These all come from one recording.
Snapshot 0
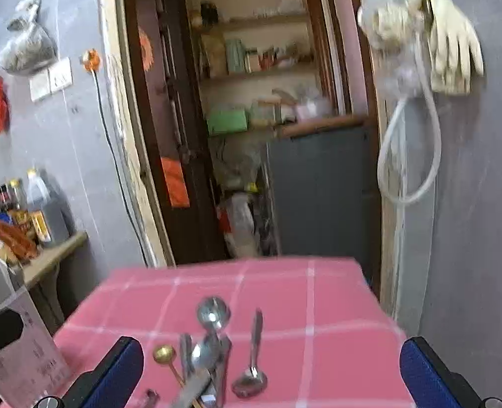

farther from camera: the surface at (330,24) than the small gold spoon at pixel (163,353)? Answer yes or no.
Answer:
yes
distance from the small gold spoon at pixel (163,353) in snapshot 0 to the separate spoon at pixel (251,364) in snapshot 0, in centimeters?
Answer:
11.3
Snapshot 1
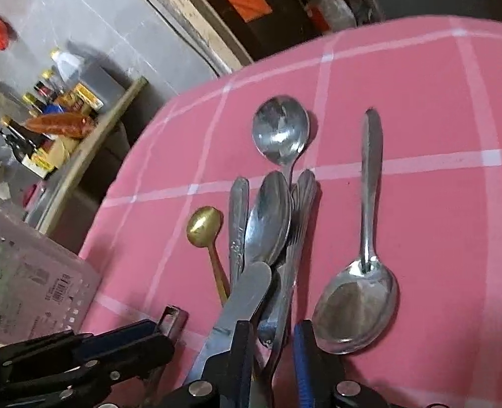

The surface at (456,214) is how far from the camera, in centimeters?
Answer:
10.4
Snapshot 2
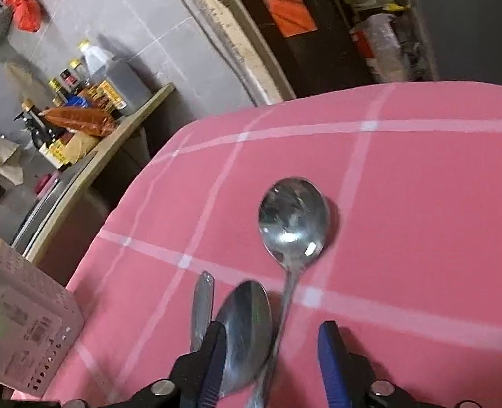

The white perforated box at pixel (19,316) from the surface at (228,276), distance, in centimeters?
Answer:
18.9
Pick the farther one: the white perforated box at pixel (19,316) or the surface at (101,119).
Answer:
surface at (101,119)
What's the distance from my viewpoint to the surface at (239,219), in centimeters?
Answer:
19.1
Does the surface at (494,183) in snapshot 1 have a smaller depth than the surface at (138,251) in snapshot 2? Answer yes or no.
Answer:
yes
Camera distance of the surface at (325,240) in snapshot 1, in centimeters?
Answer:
14.0
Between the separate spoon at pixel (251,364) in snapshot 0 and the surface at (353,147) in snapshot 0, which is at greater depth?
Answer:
surface at (353,147) in snapshot 0
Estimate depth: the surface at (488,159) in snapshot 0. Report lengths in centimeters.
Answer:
47.6
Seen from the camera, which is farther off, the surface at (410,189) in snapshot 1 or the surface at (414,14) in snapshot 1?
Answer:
surface at (414,14) in snapshot 1
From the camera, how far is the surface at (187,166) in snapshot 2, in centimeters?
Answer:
27.3
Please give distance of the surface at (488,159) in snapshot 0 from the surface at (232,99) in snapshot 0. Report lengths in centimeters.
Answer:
177.7
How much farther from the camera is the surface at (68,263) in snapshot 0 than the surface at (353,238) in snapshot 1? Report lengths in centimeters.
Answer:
79.0
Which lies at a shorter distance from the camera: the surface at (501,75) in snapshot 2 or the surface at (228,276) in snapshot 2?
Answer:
surface at (228,276) in snapshot 2
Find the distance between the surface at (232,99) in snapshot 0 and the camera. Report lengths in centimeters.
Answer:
203.1
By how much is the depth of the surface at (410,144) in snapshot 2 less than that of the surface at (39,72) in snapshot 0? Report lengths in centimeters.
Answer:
57.8
